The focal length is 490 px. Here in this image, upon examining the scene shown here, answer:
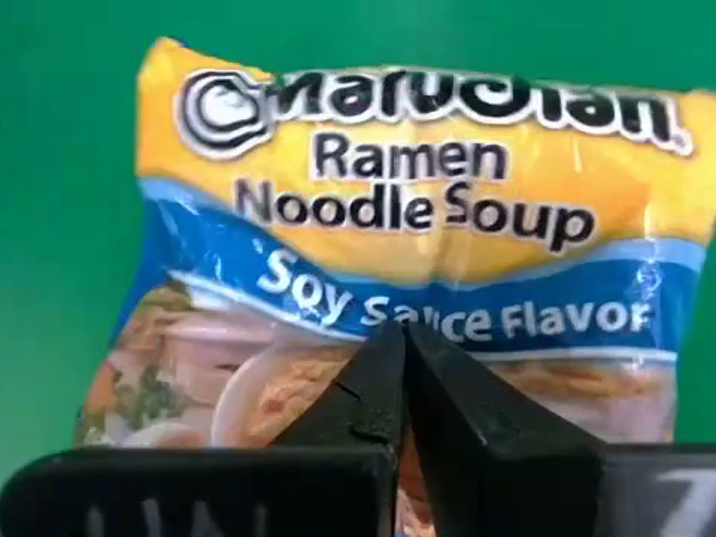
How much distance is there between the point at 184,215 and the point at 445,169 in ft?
0.180

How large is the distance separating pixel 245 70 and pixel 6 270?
0.358 feet

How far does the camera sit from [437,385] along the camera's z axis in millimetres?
77

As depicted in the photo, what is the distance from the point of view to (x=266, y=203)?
3.95 inches

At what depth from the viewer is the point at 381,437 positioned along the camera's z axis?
60 millimetres

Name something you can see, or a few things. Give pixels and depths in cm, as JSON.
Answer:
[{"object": "blue-and-yellow Maruchan noodle packet", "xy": [413, 224], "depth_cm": 9.8}]

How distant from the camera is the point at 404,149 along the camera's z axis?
9.8cm

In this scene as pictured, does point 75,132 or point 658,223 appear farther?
point 75,132

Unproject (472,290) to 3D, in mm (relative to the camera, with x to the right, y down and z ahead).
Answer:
(23, 4, 99)

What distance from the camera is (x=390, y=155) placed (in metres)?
0.098

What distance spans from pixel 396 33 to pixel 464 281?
0.227ft

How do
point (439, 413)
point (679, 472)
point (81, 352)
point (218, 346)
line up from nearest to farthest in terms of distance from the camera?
point (679, 472) → point (439, 413) → point (218, 346) → point (81, 352)

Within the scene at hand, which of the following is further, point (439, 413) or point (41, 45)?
point (41, 45)

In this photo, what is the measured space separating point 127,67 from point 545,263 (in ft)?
0.433

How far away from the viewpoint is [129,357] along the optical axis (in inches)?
4.01

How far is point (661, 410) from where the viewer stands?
0.306 feet

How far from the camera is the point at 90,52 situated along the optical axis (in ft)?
0.493

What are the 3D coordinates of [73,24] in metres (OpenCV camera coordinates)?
(-0.090, -0.077, 0.153)
